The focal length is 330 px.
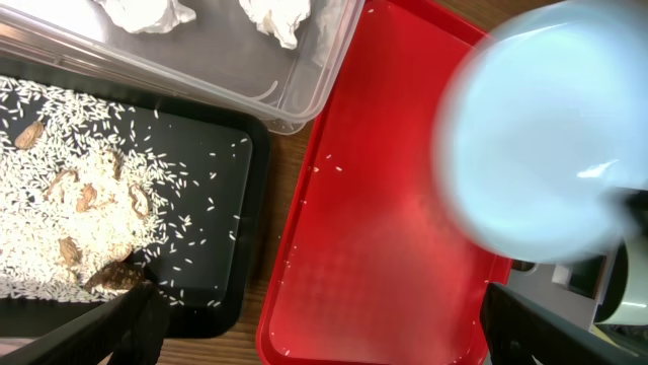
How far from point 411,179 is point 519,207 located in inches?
4.86

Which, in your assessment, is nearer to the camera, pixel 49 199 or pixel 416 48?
pixel 49 199

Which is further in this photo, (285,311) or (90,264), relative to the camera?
(285,311)

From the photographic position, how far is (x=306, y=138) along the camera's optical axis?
12.66 inches

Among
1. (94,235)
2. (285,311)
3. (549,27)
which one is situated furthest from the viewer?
(285,311)

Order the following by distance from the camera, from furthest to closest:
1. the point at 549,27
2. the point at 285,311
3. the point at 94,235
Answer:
the point at 285,311
the point at 94,235
the point at 549,27

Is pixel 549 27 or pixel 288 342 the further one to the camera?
pixel 288 342

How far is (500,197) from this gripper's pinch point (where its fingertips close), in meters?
0.216

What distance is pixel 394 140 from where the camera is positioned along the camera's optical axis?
1.162 ft

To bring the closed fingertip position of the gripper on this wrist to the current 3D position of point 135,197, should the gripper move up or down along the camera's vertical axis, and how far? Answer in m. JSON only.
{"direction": "up", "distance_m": 0.023}

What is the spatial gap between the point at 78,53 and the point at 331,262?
280 mm

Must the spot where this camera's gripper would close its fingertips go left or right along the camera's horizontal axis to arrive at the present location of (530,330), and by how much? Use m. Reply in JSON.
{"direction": "right", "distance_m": 0.047}

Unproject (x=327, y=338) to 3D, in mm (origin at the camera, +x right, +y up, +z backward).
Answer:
(3, -163, -346)

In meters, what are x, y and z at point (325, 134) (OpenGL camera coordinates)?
(0.001, 0.049, -0.326)

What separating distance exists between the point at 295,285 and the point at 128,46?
256 millimetres

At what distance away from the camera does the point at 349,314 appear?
35.3cm

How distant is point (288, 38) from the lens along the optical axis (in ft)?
0.953

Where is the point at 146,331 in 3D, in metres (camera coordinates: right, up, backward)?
(-0.047, -0.038, -0.085)

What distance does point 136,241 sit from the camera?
27.5cm

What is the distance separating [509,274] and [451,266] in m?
0.097

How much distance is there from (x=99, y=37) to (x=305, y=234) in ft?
0.785

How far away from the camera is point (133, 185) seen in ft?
0.887

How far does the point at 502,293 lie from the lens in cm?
8.4

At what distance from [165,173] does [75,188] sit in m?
0.066

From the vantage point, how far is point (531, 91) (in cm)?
24.6

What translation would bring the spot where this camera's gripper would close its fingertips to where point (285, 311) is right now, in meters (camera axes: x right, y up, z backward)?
(-0.039, -0.094, -0.232)

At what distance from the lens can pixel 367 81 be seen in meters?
0.337
